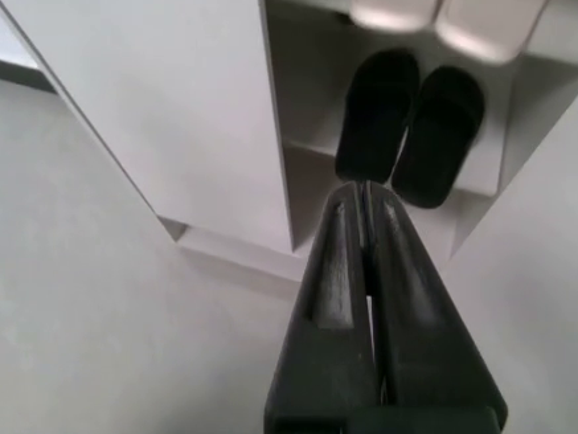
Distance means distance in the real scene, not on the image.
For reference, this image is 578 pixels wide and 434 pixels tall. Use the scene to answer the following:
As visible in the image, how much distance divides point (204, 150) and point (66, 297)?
0.590 metres

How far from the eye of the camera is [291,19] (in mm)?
703

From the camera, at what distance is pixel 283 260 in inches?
36.52

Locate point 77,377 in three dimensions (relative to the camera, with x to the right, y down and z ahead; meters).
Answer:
(-0.420, 0.322, 0.907)

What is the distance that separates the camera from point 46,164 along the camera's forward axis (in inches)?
43.60

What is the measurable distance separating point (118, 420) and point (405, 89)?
31.67 inches

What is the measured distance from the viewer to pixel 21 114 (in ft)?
3.844

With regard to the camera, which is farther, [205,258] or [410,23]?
[205,258]

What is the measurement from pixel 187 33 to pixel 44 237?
31.39 inches

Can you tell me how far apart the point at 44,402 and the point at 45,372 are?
0.189ft

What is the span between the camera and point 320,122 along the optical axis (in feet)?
2.064

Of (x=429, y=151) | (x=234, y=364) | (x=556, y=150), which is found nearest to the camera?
(x=556, y=150)

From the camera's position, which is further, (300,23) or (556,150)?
(300,23)

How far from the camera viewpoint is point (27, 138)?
1.142 m

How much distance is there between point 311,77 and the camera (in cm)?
66.2

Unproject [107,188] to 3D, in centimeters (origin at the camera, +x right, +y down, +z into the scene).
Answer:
(-42.3, -6.7, 106.5)

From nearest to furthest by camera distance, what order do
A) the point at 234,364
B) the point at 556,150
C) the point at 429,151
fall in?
the point at 556,150 → the point at 429,151 → the point at 234,364

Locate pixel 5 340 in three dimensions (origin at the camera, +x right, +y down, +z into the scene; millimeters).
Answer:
(-580, 256, 950)

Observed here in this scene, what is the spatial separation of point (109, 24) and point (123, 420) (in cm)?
73.9

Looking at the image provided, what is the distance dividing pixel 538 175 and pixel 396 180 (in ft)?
0.638

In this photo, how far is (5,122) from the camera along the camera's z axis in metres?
1.165

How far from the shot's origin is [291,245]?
77.3 centimetres

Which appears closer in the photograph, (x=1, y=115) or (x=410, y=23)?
(x=410, y=23)
